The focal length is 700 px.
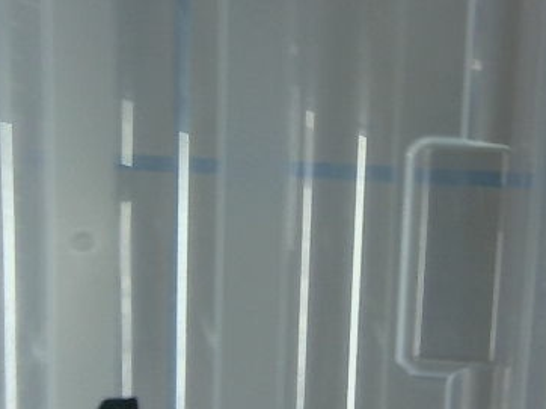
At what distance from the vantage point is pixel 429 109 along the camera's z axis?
1.372ft

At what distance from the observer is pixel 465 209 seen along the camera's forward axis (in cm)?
42.8

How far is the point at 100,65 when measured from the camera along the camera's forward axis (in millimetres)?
418

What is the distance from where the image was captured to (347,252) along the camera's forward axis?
43.7cm

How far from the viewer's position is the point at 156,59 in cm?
41.8

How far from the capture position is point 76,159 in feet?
1.40
